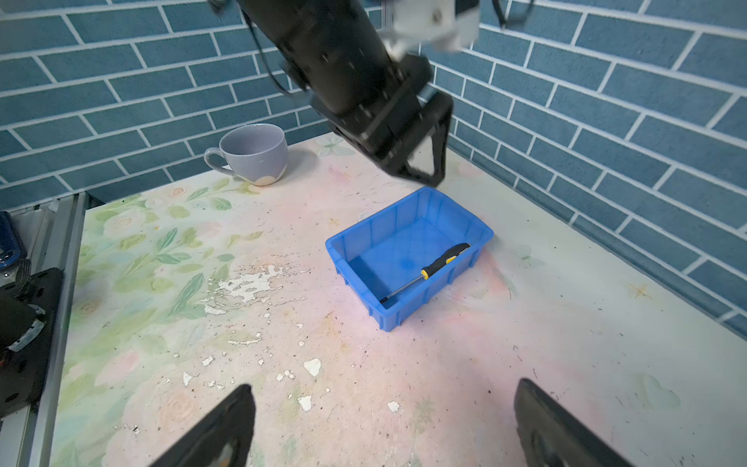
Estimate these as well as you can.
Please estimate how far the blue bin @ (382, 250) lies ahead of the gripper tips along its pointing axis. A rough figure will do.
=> 12 inches
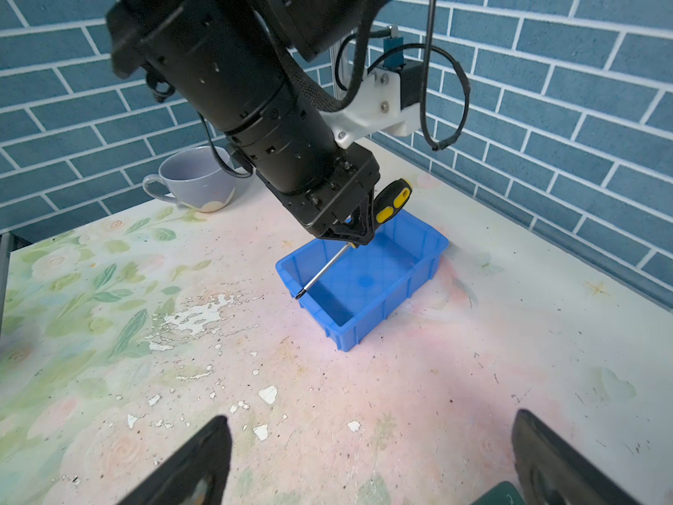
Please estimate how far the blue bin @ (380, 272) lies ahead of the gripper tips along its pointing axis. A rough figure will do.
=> 13 inches
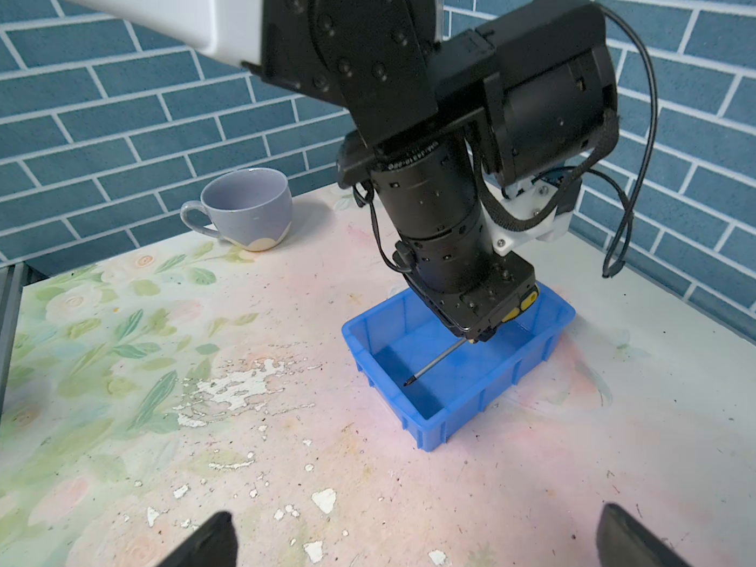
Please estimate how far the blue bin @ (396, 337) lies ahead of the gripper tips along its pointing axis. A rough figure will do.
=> 12 inches
